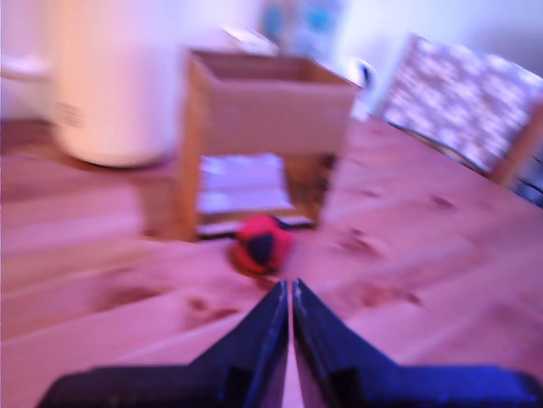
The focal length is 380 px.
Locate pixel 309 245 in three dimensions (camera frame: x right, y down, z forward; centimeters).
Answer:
(3.9, 4.2, 42.3)

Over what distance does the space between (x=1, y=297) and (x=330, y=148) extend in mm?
318

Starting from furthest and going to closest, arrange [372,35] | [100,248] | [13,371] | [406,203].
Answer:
[372,35], [406,203], [100,248], [13,371]

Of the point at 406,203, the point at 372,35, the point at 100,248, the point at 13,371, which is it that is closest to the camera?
the point at 13,371

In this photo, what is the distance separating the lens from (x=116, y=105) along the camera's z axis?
17.59 inches

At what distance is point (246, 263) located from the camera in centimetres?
37.4

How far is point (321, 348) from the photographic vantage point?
0.083 meters

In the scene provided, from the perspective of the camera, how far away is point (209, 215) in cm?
43.3

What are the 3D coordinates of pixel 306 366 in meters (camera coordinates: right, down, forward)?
(0.008, 0.039, 0.095)

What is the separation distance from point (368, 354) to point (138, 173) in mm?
465

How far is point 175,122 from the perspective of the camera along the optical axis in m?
0.512

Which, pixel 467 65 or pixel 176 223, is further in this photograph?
pixel 467 65

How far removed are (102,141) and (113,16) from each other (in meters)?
0.145

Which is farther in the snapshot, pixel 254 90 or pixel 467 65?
pixel 467 65

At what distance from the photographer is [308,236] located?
1.430ft

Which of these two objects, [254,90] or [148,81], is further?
[148,81]

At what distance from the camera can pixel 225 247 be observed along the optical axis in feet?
1.314

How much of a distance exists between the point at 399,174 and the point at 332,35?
0.242m

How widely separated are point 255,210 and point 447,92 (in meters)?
0.469

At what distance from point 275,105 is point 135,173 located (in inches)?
9.59

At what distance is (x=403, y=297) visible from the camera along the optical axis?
380mm

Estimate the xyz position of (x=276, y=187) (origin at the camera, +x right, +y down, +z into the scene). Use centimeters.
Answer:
(0.3, -2.6, 50.3)

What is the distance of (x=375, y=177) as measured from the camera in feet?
1.924
